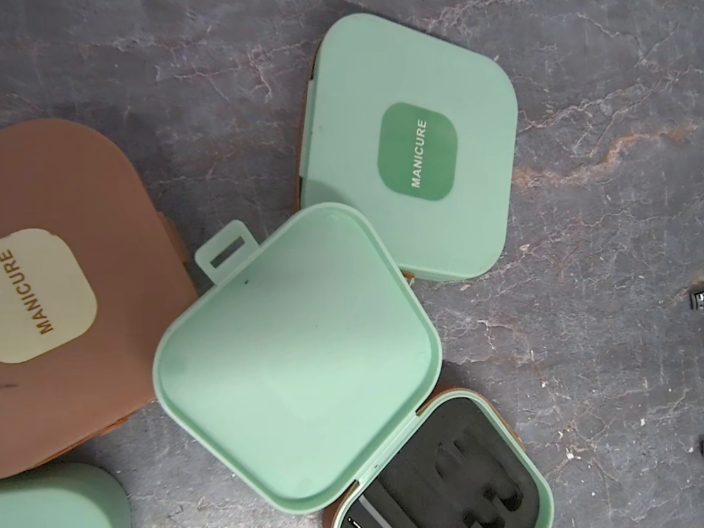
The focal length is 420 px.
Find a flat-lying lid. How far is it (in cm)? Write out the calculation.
Pixel: (300, 362)
Edges: (204, 443), (383, 247)
Span in pixels = √((383 - 204)² + (443 - 247)²) = 265 px
Physical span ≈ 10.8 cm
Depth = focal length × physical span / span in pixels = 420 × 10.8 / 265 = 17.1 cm
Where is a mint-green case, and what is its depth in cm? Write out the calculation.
Pixel: (410, 122)
Edges: (394, 259), (422, 33)
Span in pixels = √((422 - 394)² + (259 - 33)²) = 228 px
Physical span ≈ 10.1 cm
Depth = focal length × physical span / span in pixels = 420 × 10.1 / 228 = 18.6 cm
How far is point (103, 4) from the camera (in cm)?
18.2
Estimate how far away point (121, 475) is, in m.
0.186
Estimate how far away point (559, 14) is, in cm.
26.1
